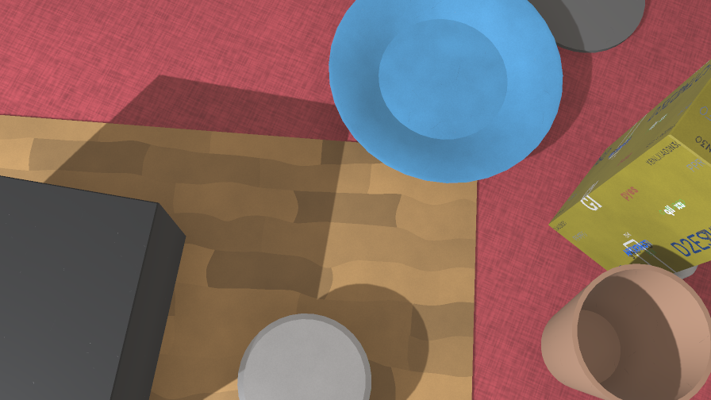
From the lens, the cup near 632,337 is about 51.1 centimeters away.
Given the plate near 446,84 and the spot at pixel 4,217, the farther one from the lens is the plate near 446,84.
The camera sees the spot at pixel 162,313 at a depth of 50.0 centimeters.
